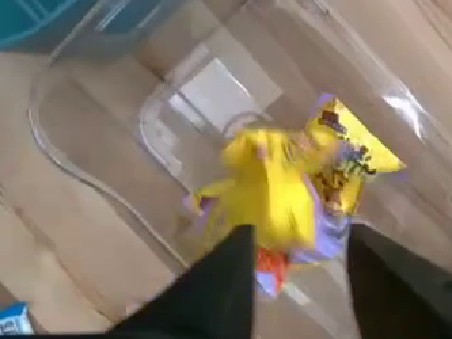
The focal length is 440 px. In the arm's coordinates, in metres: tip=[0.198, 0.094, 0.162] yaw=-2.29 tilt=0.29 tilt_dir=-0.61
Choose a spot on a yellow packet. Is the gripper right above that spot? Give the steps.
Yellow packet: at (270, 194)
Spot straight below the gripper: (293, 184)
Gap right in the picture ~ -0.012 m
Gap up in the picture ~ -0.006 m
Picture right, in the arm's axes = (cos(yaw), sin(yaw)) = (cos(-2.29), sin(-2.29)) = (-0.659, -0.752)
Picture up, in the arm's axes = (-sin(yaw), cos(yaw)) = (0.752, -0.659)
Move = gap right * picture right + gap up * picture up = -0.012 * (-0.659, -0.752) + (-0.006) * (0.752, -0.659) = (0.003, 0.013) m
Target = tip + move = (0.198, 0.094) + (0.003, 0.013) = (0.201, 0.107) m
Distance to move = sqrt(0.003**2 + 0.013**2) = 0.013 m
Lined up (within 0.02 m)? 0.013 < 0.02, so yes
